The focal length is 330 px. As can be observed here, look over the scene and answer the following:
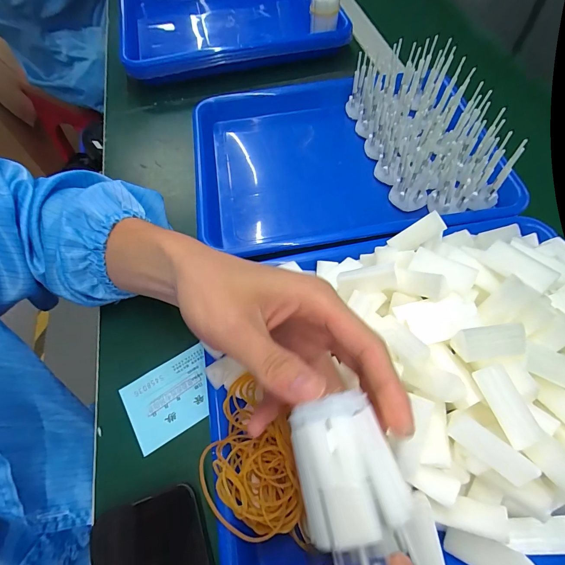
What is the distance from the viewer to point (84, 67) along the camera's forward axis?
0.820 meters

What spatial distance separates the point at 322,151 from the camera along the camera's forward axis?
42.7 cm

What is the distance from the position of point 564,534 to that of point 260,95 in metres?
0.495

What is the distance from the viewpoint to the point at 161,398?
10.96 inches

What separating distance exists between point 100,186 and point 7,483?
8.90 inches

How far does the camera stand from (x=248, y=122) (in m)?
0.451

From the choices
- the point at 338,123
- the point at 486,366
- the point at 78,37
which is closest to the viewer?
the point at 486,366

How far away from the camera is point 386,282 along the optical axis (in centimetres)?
25.2

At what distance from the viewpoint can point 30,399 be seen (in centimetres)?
25.8

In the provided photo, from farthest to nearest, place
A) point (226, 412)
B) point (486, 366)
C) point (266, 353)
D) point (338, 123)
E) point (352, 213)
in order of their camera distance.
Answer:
1. point (338, 123)
2. point (352, 213)
3. point (226, 412)
4. point (486, 366)
5. point (266, 353)

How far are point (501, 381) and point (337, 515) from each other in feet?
0.454

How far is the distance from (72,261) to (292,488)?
9.13 inches

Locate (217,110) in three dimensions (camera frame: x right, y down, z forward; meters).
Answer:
(-0.084, -0.223, 0.434)

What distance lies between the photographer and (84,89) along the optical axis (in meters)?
0.845

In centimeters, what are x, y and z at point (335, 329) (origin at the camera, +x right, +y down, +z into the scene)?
(2.9, 2.5, 18.0)

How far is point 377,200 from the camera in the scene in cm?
37.3

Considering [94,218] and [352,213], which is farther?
[352,213]

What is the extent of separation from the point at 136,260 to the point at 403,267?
20.1 cm

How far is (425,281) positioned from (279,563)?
21.3 centimetres

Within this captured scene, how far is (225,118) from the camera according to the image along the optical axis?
442 millimetres

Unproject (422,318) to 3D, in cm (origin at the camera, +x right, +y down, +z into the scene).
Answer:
(9.9, 2.5, 23.7)

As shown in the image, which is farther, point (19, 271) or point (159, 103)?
point (159, 103)

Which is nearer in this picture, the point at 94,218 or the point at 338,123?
the point at 94,218
